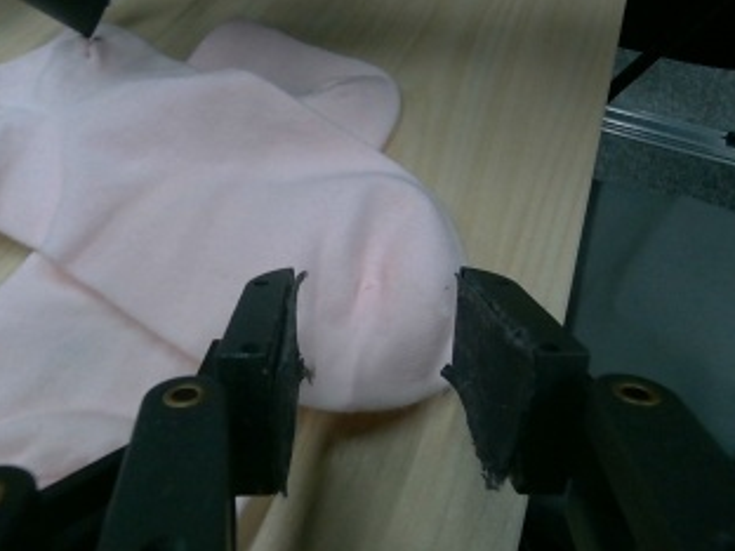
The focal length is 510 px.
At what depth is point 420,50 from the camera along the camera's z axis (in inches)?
7.80

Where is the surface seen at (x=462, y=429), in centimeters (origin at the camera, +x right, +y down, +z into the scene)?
(2.2, 3.5, 11.8)

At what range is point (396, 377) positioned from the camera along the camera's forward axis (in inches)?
3.94

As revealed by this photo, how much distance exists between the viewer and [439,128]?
176 millimetres

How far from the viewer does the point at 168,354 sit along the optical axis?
108mm

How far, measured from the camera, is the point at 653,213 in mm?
224

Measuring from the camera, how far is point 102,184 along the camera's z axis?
0.137m

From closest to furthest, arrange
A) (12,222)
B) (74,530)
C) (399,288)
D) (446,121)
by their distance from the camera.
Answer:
(74,530) < (399,288) < (12,222) < (446,121)

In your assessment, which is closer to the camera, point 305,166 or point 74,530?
point 74,530

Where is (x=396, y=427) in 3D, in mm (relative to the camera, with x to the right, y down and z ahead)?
(7, 35, 119)

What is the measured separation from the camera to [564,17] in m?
0.218

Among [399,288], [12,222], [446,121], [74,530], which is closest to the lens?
[74,530]

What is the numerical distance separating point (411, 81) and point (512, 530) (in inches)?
5.83

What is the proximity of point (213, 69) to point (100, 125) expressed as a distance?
0.179ft

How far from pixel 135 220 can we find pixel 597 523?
0.405 ft

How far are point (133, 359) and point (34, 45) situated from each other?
14.3 centimetres

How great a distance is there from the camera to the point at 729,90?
1233 millimetres

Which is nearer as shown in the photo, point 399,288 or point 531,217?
point 399,288

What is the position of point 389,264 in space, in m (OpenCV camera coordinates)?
(0.005, -0.002, 0.110)

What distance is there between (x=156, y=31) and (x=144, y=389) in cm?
14.9

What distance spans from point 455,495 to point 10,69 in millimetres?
201

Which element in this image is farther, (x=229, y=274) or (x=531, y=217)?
(x=531, y=217)

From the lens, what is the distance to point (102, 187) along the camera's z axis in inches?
5.37
